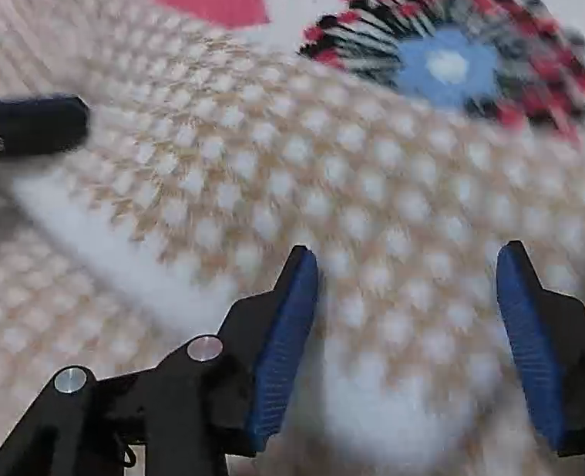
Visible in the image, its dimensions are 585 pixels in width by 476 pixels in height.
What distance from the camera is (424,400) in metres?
0.10

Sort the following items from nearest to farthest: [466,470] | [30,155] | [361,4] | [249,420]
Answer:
[249,420] < [466,470] < [30,155] < [361,4]

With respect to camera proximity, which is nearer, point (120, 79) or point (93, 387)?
point (93, 387)

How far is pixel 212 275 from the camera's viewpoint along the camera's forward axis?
0.425 ft

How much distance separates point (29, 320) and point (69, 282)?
0.068 ft

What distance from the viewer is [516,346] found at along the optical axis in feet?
0.30

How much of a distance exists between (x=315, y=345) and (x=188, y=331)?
0.117ft

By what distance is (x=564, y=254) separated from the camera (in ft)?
0.34

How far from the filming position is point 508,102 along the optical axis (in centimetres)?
16.4

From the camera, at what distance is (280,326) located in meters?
0.10

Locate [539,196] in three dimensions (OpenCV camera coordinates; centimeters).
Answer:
(6.3, -0.9, 11.1)

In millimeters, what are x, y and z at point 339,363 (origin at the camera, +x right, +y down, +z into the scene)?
(10, 30, 110)

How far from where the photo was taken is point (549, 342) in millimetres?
77

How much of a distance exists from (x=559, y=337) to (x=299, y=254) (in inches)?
2.44

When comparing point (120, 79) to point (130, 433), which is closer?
point (130, 433)

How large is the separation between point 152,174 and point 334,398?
9.0cm

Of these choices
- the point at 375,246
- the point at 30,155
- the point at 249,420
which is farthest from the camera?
the point at 30,155

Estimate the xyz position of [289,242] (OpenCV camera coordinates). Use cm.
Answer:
(-0.1, 0.1, 12.8)

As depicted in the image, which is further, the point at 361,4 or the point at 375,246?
the point at 361,4

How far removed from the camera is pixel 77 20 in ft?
0.72

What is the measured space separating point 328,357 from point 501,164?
0.224 ft

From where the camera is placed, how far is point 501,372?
100 millimetres

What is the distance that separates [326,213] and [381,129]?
3.1cm
